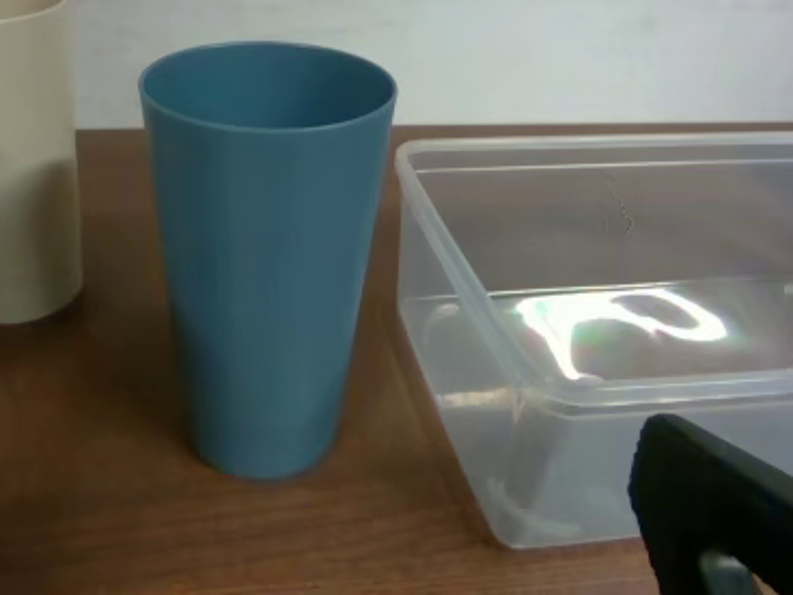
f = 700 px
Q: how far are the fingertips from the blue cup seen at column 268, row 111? Approximately 0.209 m
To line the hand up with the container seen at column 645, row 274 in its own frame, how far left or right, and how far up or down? Right 0.207 m and down 0.151 m
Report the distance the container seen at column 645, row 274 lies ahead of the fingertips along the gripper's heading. Approximately 0.294 m
